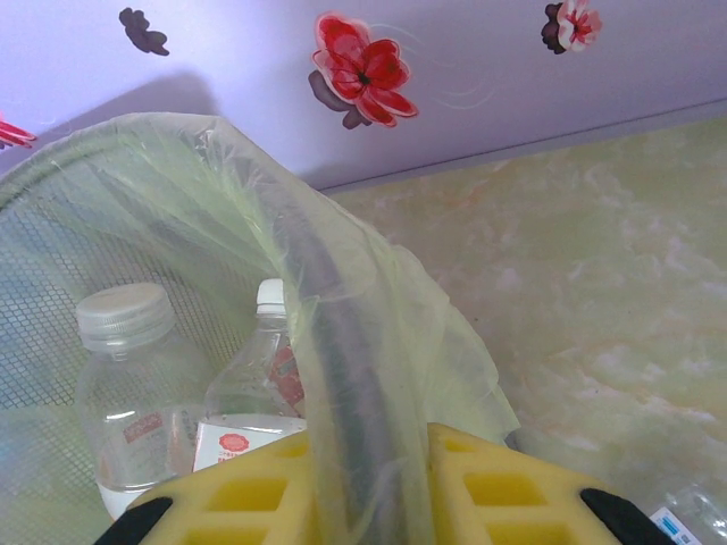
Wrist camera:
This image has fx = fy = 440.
Query: If I'm looking through this camera, how far away is the spot at (544, 245)?
Result: ~35.4cm
Query: How do the white-capped bottle located at (131, 386) and the spot at (486, 220) compare, which is closer to the camera?
Result: the white-capped bottle located at (131, 386)
Query: how far the white-capped bottle located at (131, 386) from the spot at (598, 338)
Result: ~29.4cm
Query: Distance of the spot at (511, 161) from the lens?
Result: ~39.7cm
Query: Estimate the camera's range to the spot at (122, 109).
Result: ~42.8cm
Query: Depth estimate for the spot at (702, 478), please.
Result: ~25.8cm
Query: Give an estimate of the distance between the spot at (544, 245) and the spot at (122, 109).
Result: ~41.3cm
